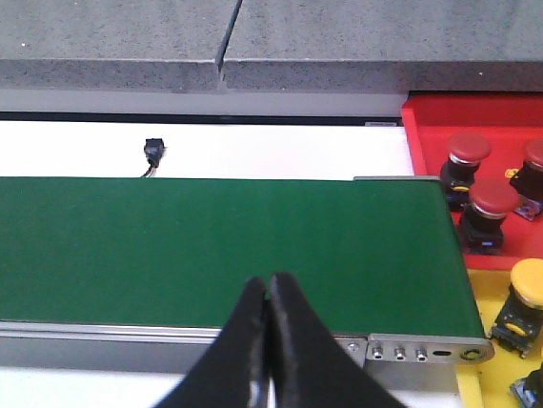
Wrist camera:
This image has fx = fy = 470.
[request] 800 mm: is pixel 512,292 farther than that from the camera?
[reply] Nope
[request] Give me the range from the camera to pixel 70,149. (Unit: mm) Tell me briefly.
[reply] From the viewpoint of this photo, pixel 70,149 is 582 mm away.
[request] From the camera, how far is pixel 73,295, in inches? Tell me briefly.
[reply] Pixel 73,295 lies at roughly 13.7 in from the camera.
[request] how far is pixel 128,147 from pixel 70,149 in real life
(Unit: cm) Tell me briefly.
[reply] The distance separating pixel 70,149 and pixel 128,147 is roughly 7.2 cm.
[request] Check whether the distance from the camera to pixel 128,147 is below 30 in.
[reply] Yep
